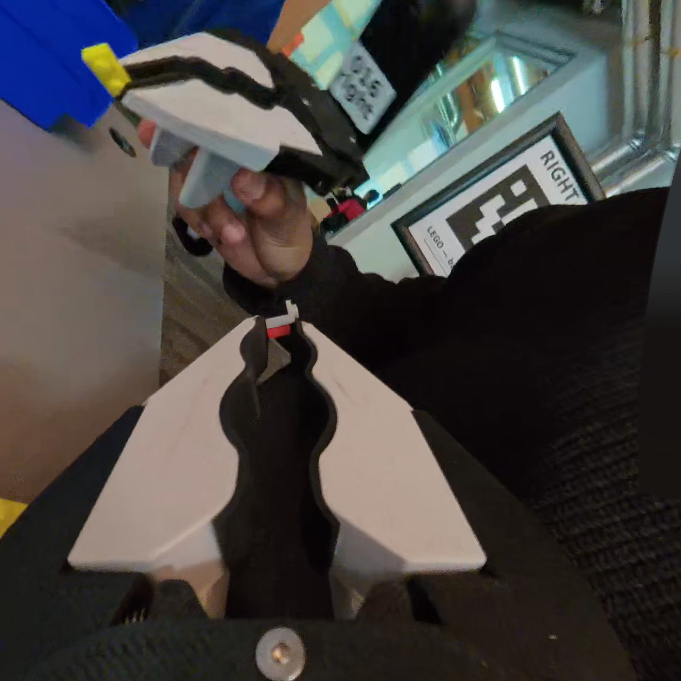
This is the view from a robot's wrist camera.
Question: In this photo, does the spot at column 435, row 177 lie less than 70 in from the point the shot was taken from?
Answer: no

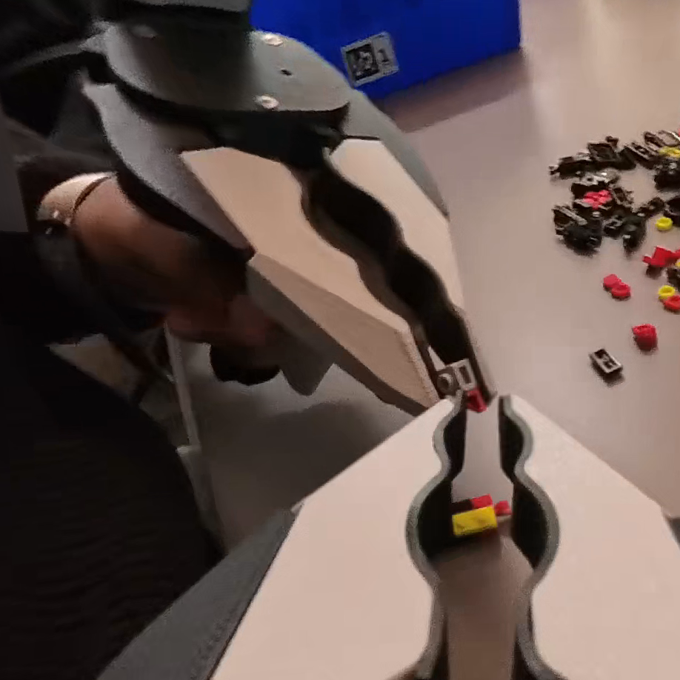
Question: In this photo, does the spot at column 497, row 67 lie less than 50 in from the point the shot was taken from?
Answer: yes

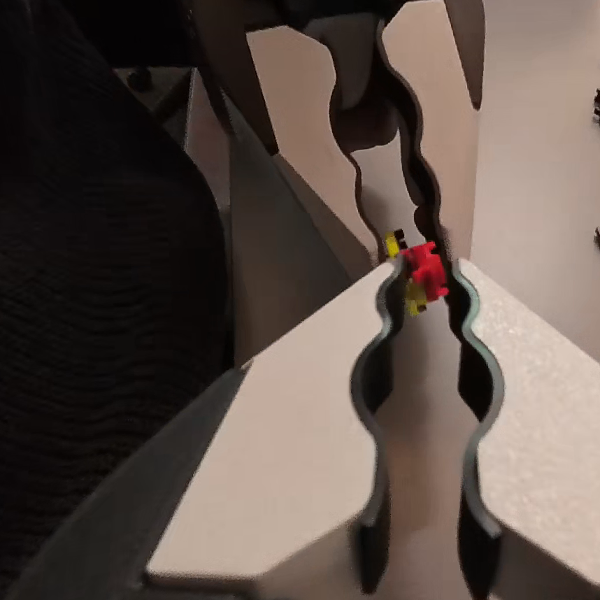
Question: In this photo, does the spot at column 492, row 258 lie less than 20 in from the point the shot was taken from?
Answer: yes

